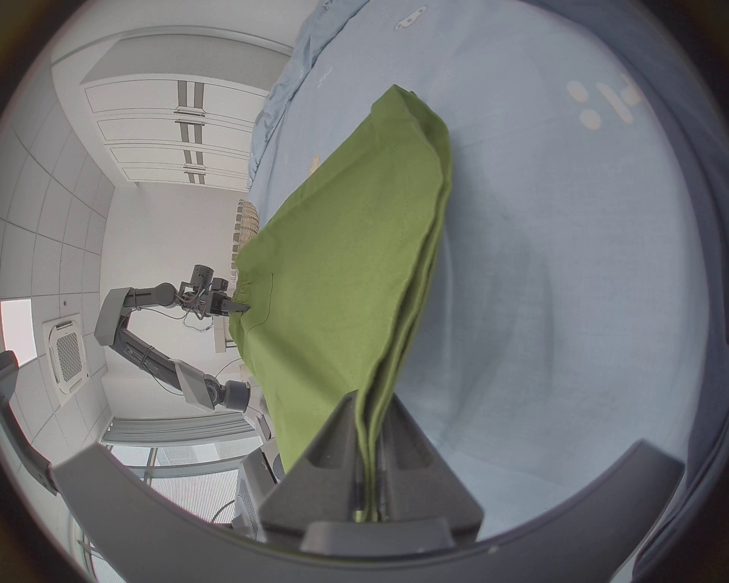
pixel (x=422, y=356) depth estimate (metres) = 0.109
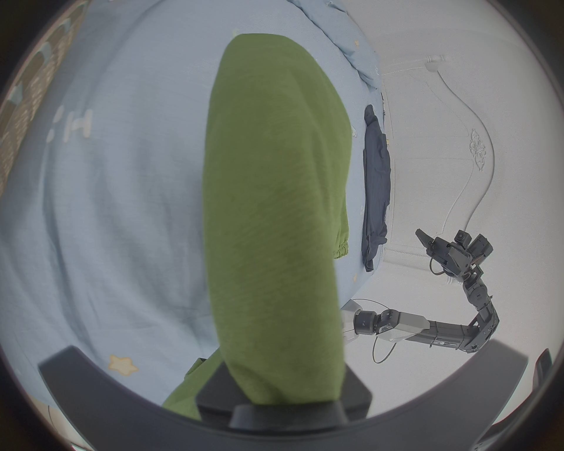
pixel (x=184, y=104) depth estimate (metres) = 0.109
